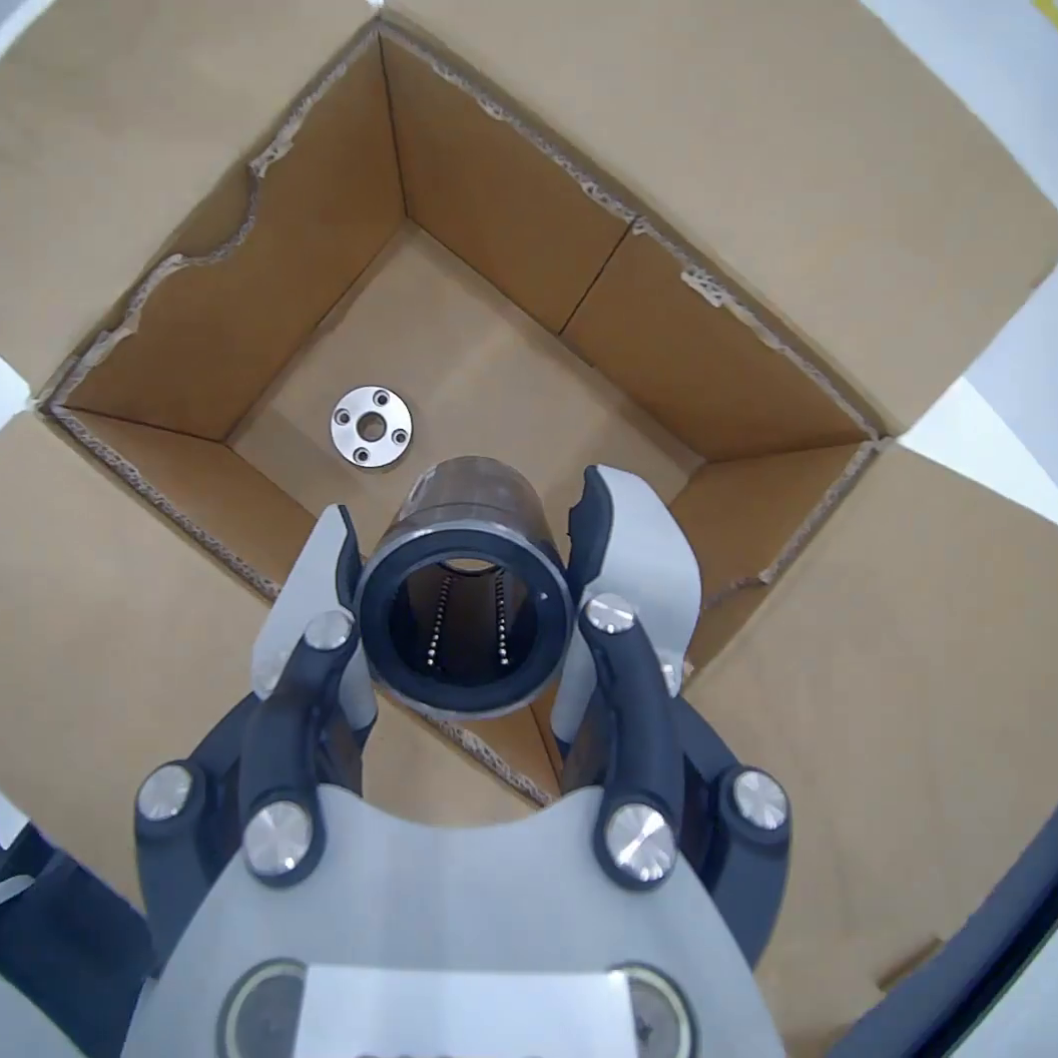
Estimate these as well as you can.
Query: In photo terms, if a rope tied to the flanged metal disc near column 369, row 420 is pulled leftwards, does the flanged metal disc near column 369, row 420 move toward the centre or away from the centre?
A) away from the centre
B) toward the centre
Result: A
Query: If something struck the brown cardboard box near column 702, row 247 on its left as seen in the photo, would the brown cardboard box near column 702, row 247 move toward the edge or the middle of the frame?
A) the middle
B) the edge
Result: B
